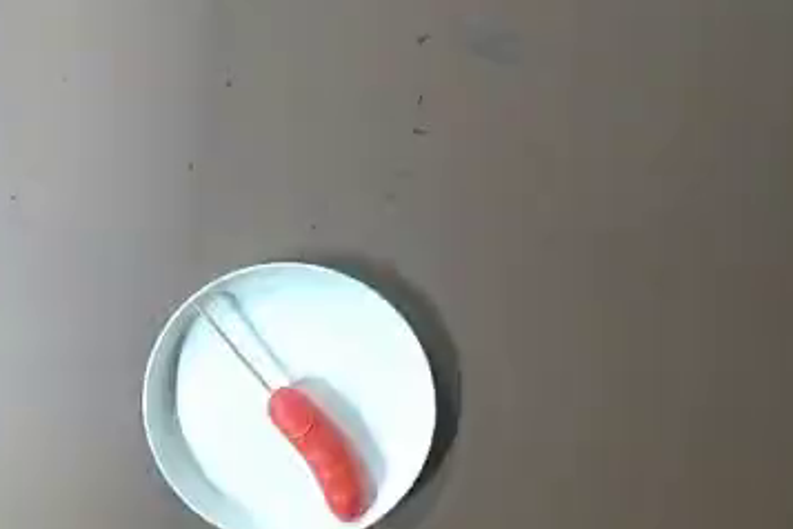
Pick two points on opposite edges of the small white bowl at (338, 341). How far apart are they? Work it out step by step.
Real span ≈ 18.4 cm
Opposite edges: (143, 404), (434, 404)
Span in pixels = 434 − 143 = 291 px
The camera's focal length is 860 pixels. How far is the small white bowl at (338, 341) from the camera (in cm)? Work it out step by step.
Depth = focal length × real span / span in pixels = 860 × 18.4 / 291 = 54.4 cm
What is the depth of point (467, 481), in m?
0.561
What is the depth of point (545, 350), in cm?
54.9
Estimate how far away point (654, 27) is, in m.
0.521
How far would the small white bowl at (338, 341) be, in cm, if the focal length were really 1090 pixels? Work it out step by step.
Depth = focal length × real span / span in pixels = 1090 × 18.4 / 291 = 68.9 cm
